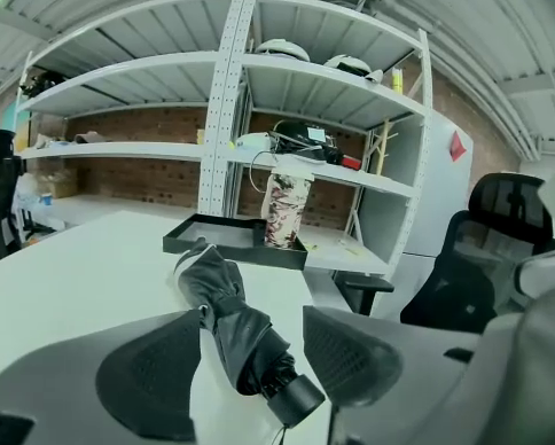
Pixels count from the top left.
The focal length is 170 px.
<question>Which is the closer of the two, the surface at (255,78) or the umbrella at pixel (234,324)?</question>
<answer>the umbrella at pixel (234,324)</answer>
<question>From the viewpoint of this shot, is the surface at (138,108) under 20 inches away? (Y/N)</question>
<answer>N</answer>
<question>how far apart the surface at (255,78) and the umbrella at pixel (234,324)
In inches, please. A rough figure will do. Don't use digits.</question>
<answer>forty inches</answer>
<question>Distance from camera: which is greater, the surface at (241,228) or the surface at (264,112)?</question>
<answer>the surface at (264,112)</answer>
